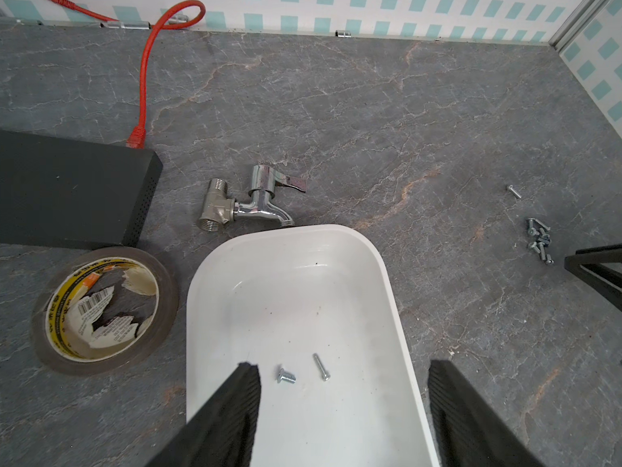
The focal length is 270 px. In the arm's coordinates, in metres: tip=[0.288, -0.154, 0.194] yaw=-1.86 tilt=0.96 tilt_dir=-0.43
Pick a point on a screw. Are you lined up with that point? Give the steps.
Screw: at (324, 373)
Where the gripper would land if it went straight down: (301, 377)
Gap right in the picture ≈ 0.021 m
Gap up in the picture ≈ 0.003 m
Picture right, in the arm's axes = (cos(yaw), sin(yaw)) = (cos(-1.86), sin(-1.86)) = (-0.285, -0.958)
Picture up, in the arm's axes = (-sin(yaw), cos(yaw)) = (0.958, -0.285)
Move = gap right · picture right + gap up · picture up = 0.021 · (-0.285, -0.958) + 0.003 · (0.958, -0.285) = (-0.003, -0.021) m
Goal = tip + move = (0.288, -0.154) + (-0.003, -0.021) = (0.285, -0.175) m
Distance to move = √((-0.003)² + (-0.021)²) = 0.021 m
Lined up (within 0.02 m)? 0.021 ≥ 0.02, so no
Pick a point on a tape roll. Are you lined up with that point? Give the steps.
Tape roll: at (87, 339)
Where the gripper would land if it went straight down: (301, 377)
Gap right in the picture ≈ -0.180 m
Gap up in the picture ≈ 0.026 m
Picture right, in the arm's axes = (cos(yaw), sin(yaw)) = (cos(-1.86), sin(-1.86)) = (-0.285, -0.958)
Picture up, in the arm's axes = (-sin(yaw), cos(yaw)) = (0.958, -0.285)
Move = gap right · picture right + gap up · picture up = -0.180 · (-0.285, -0.958) + 0.026 · (0.958, -0.285) = (0.076, 0.165) m
Goal = tip + move = (0.288, -0.154) + (0.076, 0.165) = (0.364, 0.011) m
Distance to move = √(0.076² + 0.165²) = 0.182 m
Lined up (within 0.02 m)? 0.182 ≥ 0.02, so no
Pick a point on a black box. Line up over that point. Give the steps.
Black box: at (47, 191)
Where the gripper would land if it went straight down: (301, 377)
Gap right in the picture ≈ -0.244 m
Gap up in the picture ≈ 0.142 m
Picture right, in the arm's axes = (cos(yaw), sin(yaw)) = (cos(-1.86), sin(-1.86)) = (-0.285, -0.958)
Picture up, in the arm's axes = (-sin(yaw), cos(yaw)) = (0.958, -0.285)
Move = gap right · picture right + gap up · picture up = -0.244 · (-0.285, -0.958) + 0.142 · (0.958, -0.285) = (0.206, 0.193) m
Goal = tip + move = (0.288, -0.154) + (0.206, 0.193) = (0.494, 0.039) m
Distance to move = √(0.206² + 0.193²) = 0.282 m
Already lined up (within 0.02 m)? 0.282 ≥ 0.02, so no
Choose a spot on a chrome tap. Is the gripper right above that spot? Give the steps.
Chrome tap: at (222, 210)
Where the gripper would land if it went straight down: (301, 377)
Gap right in the picture ≈ -0.092 m
Gap up in the picture ≈ 0.144 m
Picture right, in the arm's axes = (cos(yaw), sin(yaw)) = (cos(-1.86), sin(-1.86)) = (-0.285, -0.958)
Picture up, in the arm's axes = (-sin(yaw), cos(yaw)) = (0.958, -0.285)
Move = gap right · picture right + gap up · picture up = -0.092 · (-0.285, -0.958) + 0.144 · (0.958, -0.285) = (0.164, 0.047) m
Goal = tip + move = (0.288, -0.154) + (0.164, 0.047) = (0.452, -0.107) m
Distance to move = √(0.164² + 0.047²) = 0.171 m
Lined up (within 0.02 m)? 0.171 ≥ 0.02, so no
